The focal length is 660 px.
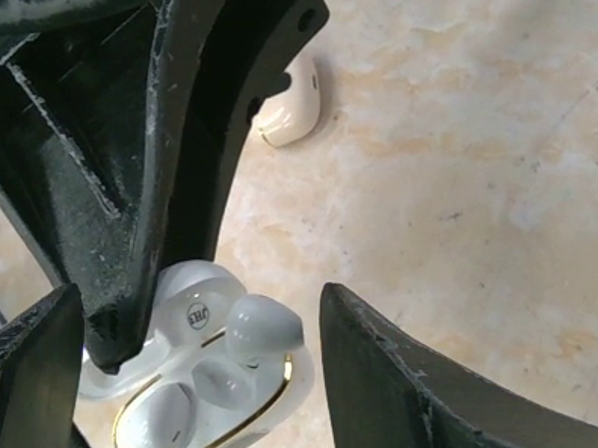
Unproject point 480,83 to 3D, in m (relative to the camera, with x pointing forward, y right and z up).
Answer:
(0.309, 0.082, 0.065)

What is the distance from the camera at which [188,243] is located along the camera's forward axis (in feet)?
0.548

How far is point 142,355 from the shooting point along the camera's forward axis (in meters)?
0.155

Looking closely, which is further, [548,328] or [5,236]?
[5,236]

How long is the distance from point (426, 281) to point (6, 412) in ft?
0.772

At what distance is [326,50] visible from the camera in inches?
14.46

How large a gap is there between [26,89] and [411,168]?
20.3cm

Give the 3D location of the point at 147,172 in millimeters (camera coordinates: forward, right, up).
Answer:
(150, -36, 12)

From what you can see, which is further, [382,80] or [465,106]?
[382,80]

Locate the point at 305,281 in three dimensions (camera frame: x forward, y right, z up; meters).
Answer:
(0.338, 0.002, -0.029)

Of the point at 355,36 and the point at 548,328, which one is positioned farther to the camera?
the point at 355,36

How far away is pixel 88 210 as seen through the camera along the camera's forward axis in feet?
0.509

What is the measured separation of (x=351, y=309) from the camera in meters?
0.125

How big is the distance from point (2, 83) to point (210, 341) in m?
0.084

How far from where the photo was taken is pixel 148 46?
0.159 m

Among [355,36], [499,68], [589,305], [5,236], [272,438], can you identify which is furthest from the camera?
[5,236]

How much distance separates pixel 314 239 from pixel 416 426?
25.8cm

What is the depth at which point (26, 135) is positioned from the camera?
0.535 ft

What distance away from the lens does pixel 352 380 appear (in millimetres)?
118

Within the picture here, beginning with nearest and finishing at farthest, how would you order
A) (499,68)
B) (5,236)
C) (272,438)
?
(499,68), (272,438), (5,236)

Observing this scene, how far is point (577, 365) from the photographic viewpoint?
25.9 centimetres

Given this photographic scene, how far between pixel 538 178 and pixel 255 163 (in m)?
0.156

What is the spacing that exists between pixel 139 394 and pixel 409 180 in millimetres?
194
